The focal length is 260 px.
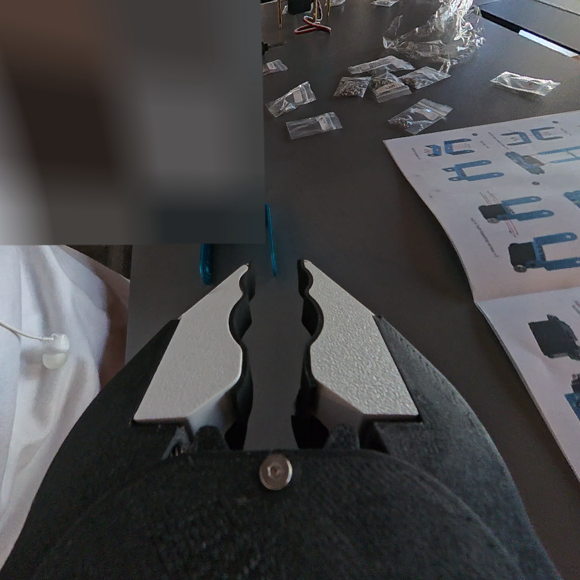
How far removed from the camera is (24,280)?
162 millimetres

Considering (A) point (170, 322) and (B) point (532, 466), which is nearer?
(A) point (170, 322)

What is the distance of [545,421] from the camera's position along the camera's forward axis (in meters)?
0.15

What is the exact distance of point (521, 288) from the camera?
0.19m

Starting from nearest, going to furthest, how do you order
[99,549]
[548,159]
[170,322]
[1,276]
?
[99,549], [170,322], [1,276], [548,159]

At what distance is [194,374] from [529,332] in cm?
20.7

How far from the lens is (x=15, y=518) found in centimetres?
12.8

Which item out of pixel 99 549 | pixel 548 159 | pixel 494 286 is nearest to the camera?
pixel 99 549

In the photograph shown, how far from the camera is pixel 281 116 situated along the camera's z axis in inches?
13.31

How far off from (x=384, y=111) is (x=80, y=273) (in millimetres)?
369

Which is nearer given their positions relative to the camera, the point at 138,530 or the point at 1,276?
the point at 138,530

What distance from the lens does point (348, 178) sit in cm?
26.7

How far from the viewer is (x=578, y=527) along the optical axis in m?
0.13

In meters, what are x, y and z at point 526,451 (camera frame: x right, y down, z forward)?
(0.125, 0.086, 0.146)

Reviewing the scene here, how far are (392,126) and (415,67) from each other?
0.513ft

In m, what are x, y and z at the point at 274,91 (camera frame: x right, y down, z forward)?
(-0.024, -0.284, 0.374)

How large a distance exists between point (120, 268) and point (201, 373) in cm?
187.9

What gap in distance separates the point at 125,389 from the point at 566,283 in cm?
26.8

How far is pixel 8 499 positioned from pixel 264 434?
131mm

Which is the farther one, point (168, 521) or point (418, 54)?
point (418, 54)

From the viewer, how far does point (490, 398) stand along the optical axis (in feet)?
0.53

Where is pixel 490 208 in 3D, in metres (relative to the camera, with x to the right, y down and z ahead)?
(0.163, -0.067, 0.223)

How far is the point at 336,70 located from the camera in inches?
15.44
